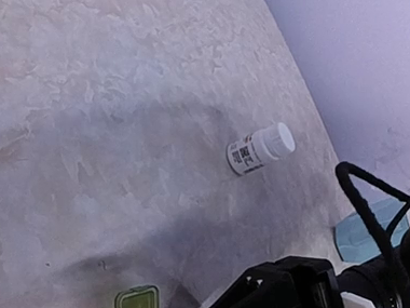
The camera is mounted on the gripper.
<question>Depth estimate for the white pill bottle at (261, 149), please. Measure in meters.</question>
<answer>0.340 meters.</answer>
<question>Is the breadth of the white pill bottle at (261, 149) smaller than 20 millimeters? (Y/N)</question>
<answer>N.</answer>
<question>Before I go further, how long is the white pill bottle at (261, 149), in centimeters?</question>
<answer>6.4 centimeters.</answer>
